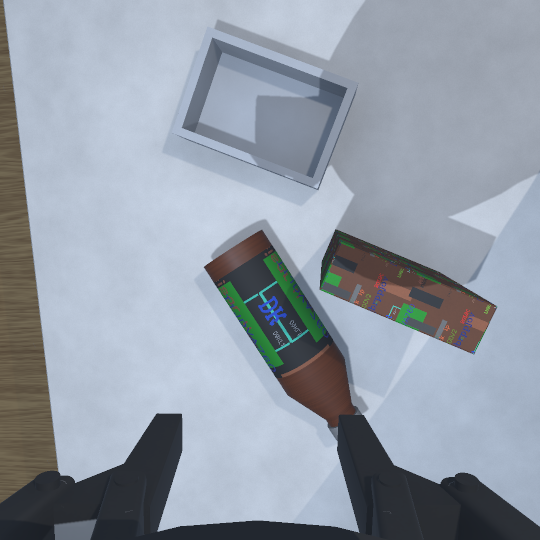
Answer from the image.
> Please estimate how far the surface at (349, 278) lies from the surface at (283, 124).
18.6 cm.
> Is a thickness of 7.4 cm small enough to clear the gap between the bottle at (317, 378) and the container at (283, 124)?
Nope.
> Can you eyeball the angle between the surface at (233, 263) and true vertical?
89 deg.
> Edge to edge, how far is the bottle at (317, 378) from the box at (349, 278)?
2.5 cm.
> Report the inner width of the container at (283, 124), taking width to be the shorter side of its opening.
7.1 cm.
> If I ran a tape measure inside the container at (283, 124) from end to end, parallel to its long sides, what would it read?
10.9 cm.
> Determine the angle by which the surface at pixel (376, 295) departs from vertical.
90 deg.
